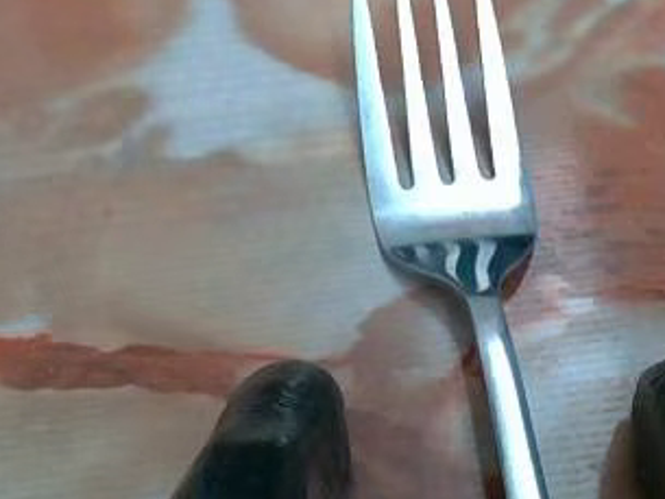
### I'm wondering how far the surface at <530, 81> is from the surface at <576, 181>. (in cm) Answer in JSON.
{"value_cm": 2.1}

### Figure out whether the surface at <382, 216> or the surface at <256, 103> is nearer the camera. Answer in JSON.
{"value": "surface at <382, 216>"}

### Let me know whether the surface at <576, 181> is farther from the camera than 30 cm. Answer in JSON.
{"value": false}

